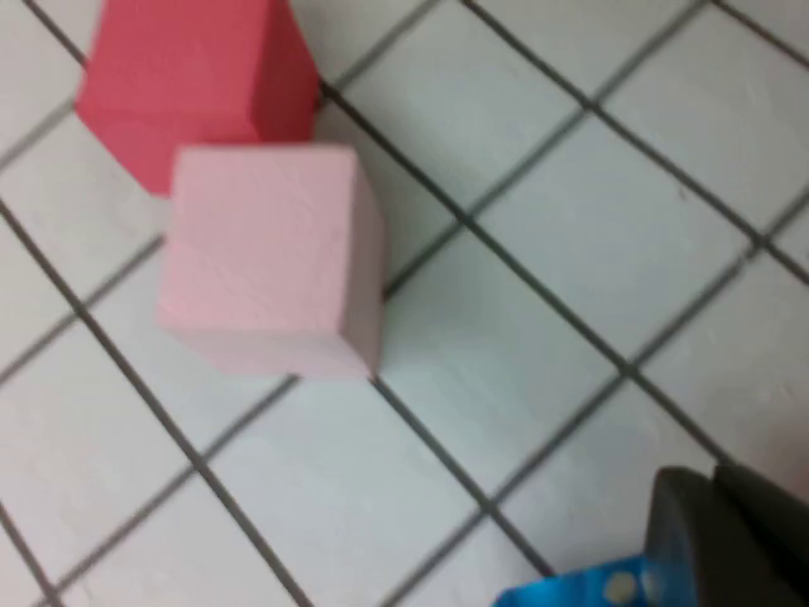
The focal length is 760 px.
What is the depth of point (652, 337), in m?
0.164
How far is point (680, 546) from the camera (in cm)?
9.9
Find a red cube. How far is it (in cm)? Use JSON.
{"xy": [181, 70], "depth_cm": 15.7}
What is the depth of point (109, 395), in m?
0.176
